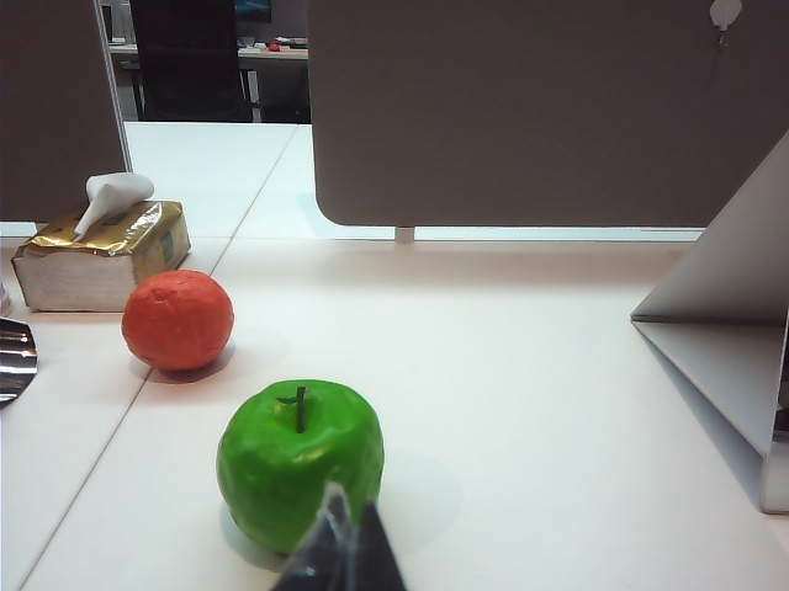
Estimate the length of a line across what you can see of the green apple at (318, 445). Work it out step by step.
Actual span: about 7.9 cm
Edges: (226, 502), (375, 411)
Span in pixels = sqrt((375 - 226)^2 + (502 - 411)^2) = 175 px
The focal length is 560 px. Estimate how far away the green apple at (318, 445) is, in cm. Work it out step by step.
Distance = focal length * actual span / span in pixels = 560 * 7.9 / 175 = 25.3 cm
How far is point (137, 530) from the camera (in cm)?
28.4
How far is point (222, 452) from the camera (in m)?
0.26
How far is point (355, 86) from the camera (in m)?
0.57
